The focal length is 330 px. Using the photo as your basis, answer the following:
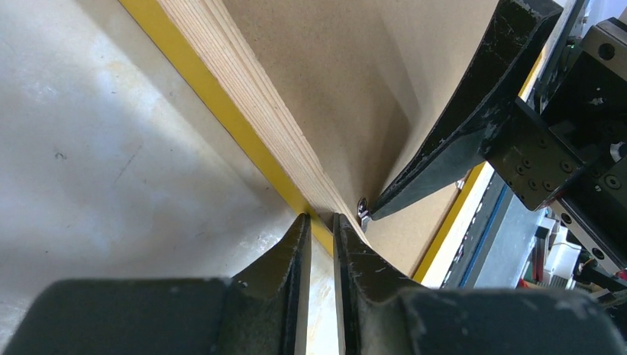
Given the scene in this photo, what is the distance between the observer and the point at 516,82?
13.8cm

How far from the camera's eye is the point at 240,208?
13.3 centimetres

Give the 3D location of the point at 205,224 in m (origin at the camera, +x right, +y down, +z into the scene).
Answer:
(-0.040, 0.018, 0.124)

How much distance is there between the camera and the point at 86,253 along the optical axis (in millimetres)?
97

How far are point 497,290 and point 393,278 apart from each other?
47 mm

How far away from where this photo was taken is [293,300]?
72 millimetres

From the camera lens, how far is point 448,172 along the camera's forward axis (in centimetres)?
17.9

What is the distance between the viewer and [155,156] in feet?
0.34

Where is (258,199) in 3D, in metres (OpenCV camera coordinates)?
(-0.023, 0.009, 0.139)

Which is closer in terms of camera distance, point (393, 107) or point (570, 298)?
point (570, 298)

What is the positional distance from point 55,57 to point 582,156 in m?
0.19

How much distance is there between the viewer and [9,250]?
0.276ft

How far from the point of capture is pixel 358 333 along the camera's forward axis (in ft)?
0.16

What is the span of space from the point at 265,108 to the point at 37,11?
2.45 inches

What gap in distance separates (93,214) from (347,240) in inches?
3.02

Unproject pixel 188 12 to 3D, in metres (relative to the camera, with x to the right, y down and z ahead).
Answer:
(-0.035, -0.046, 0.093)

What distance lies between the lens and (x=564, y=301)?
3.1 cm

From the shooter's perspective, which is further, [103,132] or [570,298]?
[103,132]

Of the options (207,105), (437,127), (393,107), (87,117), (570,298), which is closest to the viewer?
(570,298)

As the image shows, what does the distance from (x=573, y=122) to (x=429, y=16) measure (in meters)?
0.09

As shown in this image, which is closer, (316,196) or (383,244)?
(316,196)

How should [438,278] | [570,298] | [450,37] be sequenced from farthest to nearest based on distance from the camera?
1. [438,278]
2. [450,37]
3. [570,298]

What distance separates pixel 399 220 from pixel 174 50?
0.579 feet
